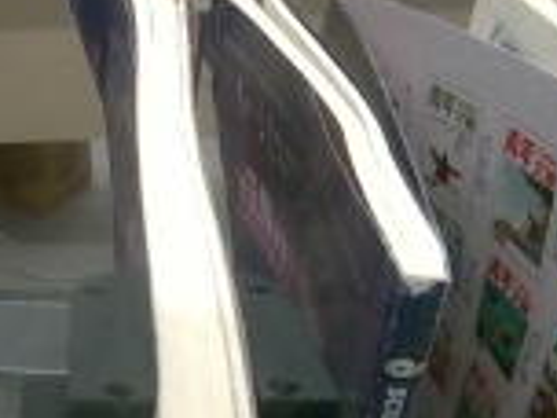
Is the spot at (64, 45) less than 20 inches out from the lens?
a: No b: Yes
-> a
What's the as-the-crow-flies distance from the spot at (20, 86) to the spot at (203, 408)?
a: 30 inches b: 21 inches c: 43 inches d: 61 inches
-> d
How long would a straight line from the spot at (555, 16) to the spot at (382, 199) be?
a: 4 inches b: 1 inch c: 3 inches d: 2 inches
-> a
Quick sanity check: the spot at (555, 16) more than 21 inches out from the camera?
a: Yes b: No
-> b
What is the distance between the camera and the spot at (1, 49)?
a: 164 inches b: 98 inches c: 276 inches d: 58 inches
-> d
